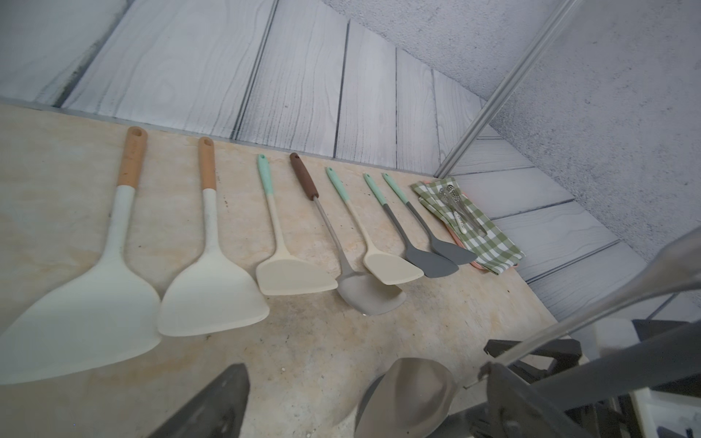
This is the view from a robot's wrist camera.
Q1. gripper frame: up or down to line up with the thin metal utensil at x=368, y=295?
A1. Down

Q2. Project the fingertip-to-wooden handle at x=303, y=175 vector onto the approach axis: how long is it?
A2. ~15.8 in

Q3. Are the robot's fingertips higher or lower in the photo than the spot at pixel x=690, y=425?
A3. Higher

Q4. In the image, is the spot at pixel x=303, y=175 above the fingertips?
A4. Yes

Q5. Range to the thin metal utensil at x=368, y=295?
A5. ~13.7 in

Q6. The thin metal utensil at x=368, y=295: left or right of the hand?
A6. Right

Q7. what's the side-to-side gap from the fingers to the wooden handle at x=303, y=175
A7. Left by 4.2 in

